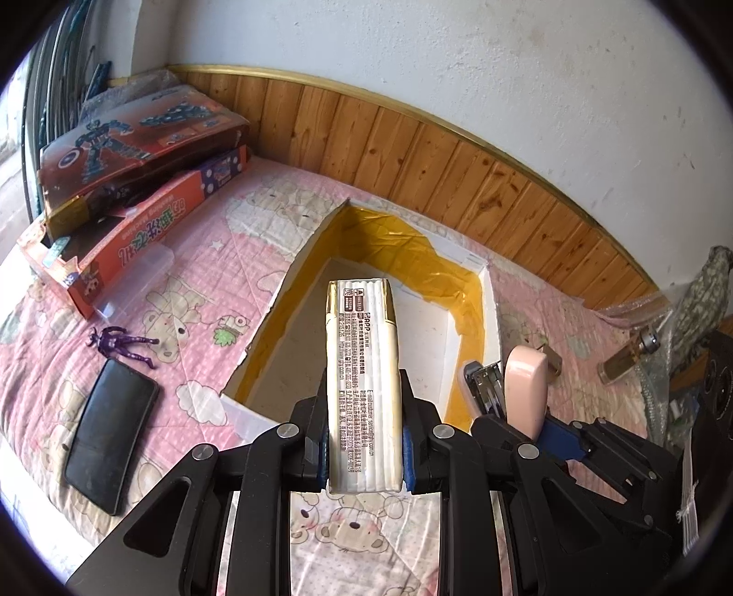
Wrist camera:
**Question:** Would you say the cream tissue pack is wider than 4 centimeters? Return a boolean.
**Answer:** False

